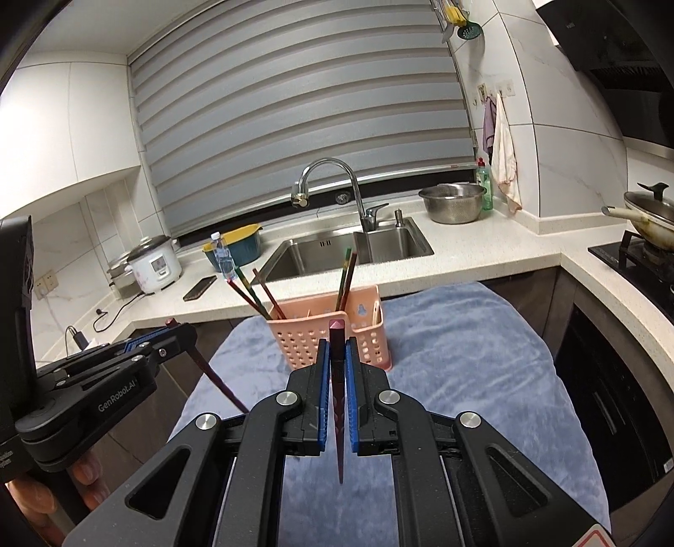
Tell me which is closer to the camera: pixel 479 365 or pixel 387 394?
pixel 387 394

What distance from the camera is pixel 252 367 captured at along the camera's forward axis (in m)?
0.53

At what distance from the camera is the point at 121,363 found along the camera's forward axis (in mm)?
83

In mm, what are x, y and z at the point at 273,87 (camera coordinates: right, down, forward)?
(-295, -886, 913)

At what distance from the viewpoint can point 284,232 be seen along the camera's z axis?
1.20m

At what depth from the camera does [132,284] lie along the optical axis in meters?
1.04

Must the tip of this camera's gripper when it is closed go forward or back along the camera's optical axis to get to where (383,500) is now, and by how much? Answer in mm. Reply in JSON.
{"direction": "forward", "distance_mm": 105}

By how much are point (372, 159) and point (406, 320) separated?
2.652ft

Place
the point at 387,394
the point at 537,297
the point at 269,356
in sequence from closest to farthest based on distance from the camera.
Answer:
the point at 387,394, the point at 269,356, the point at 537,297

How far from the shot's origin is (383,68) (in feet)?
2.76

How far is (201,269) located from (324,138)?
831 mm

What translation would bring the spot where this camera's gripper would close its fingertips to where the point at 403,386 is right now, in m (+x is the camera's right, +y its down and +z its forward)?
(0.103, 0.131, 0.260)

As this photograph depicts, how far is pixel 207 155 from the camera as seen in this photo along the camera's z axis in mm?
1078

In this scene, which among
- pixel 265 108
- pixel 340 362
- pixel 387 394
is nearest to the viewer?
pixel 387 394

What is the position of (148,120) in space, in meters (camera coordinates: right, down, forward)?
(-1.091, -0.928, 0.969)

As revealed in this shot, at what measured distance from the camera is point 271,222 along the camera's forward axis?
1.24 metres

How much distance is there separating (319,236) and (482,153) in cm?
82.2

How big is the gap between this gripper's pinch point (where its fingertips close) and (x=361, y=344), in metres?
0.29

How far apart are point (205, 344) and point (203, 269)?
17.74 inches

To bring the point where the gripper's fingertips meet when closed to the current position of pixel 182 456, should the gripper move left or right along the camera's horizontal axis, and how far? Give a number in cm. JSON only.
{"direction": "left", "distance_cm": 4.3}

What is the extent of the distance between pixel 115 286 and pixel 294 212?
3.838 feet

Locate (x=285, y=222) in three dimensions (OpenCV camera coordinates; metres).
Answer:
(-0.253, -0.290, 1.208)

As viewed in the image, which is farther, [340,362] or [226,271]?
[226,271]

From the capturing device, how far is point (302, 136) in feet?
3.37

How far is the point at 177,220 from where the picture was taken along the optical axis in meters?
1.26

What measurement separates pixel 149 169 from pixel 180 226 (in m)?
0.42

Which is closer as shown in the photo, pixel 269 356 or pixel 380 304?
pixel 380 304
